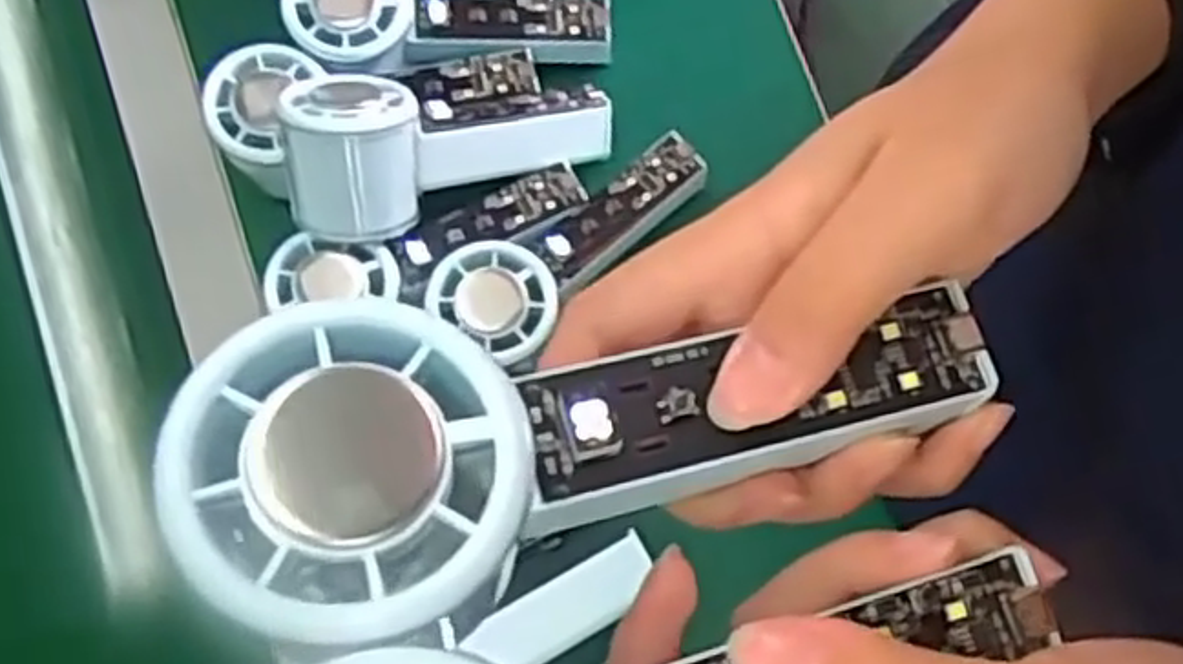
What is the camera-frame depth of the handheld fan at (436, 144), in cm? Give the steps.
Edges: (278, 146), (611, 146)
Actual span across the line of sight ≈ 15.3 cm
Apparent span = 611 − 278 = 333 px
Focal length ≈ 1170 px
Distance = focal length × actual span / apparent span = 1170 × 15.3 / 333 = 53.8 cm
